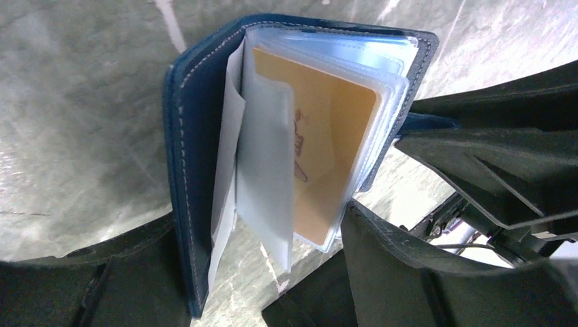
How far do I need to slide sideways to line up with the gold card? (in cm)
2.2 to the right
Tell me the sideways offset of the blue wallet relative to the end effector. (in cm)
2.1 to the left
